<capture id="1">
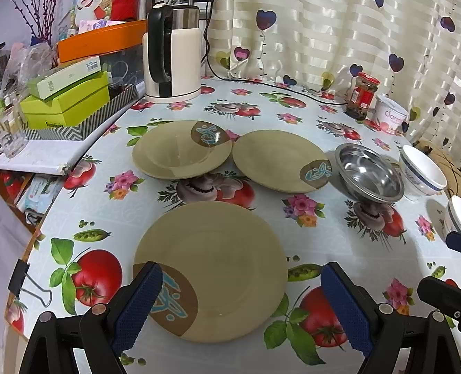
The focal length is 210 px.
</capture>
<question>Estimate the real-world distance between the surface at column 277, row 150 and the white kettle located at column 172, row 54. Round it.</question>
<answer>It's about 30 cm.</answer>
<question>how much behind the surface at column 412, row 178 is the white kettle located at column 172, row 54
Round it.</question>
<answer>Something like 12 cm.</answer>
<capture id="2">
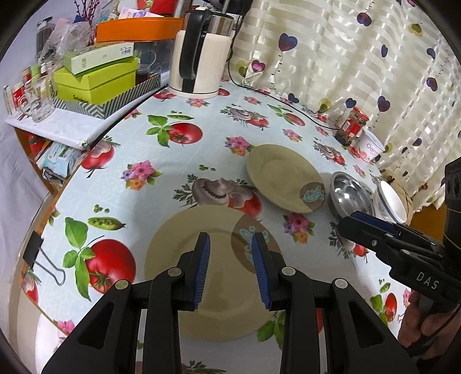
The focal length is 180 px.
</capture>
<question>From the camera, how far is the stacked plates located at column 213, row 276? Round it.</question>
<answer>18 cm from the camera.</answer>
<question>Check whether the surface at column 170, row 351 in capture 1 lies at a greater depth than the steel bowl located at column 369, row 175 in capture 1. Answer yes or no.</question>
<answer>No</answer>
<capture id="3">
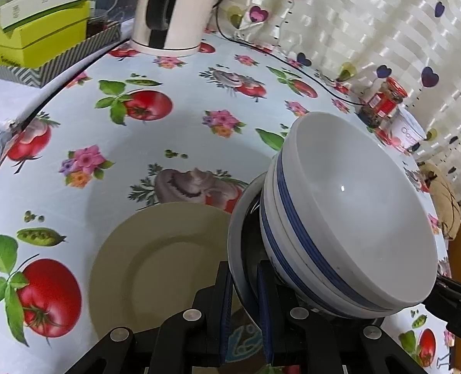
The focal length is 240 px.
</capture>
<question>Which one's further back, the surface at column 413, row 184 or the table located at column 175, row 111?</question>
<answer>The surface at column 413, row 184, by depth.</answer>
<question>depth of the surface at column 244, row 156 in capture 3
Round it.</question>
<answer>29 cm.</answer>
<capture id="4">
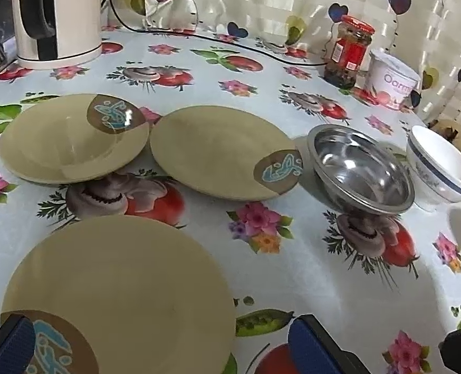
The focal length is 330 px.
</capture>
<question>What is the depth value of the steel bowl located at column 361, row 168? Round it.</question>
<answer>35 cm from the camera.</answer>
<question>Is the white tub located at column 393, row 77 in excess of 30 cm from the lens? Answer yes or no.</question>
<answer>Yes</answer>
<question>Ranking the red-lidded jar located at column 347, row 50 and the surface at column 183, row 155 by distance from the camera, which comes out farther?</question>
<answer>Probably the red-lidded jar located at column 347, row 50.</answer>
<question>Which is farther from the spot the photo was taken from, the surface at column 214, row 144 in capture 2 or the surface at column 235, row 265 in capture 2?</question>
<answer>The more distant is the surface at column 214, row 144 in capture 2.</answer>
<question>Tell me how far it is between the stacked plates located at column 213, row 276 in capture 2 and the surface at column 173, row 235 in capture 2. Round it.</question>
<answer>Straight line: 6 cm.</answer>
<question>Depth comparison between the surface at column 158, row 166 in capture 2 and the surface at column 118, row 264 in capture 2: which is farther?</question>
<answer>The surface at column 158, row 166 in capture 2 is further.</answer>
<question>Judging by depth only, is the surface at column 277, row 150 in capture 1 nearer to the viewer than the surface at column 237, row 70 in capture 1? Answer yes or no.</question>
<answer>Yes</answer>
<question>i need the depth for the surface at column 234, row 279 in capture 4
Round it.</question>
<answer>It's 23 cm away.</answer>
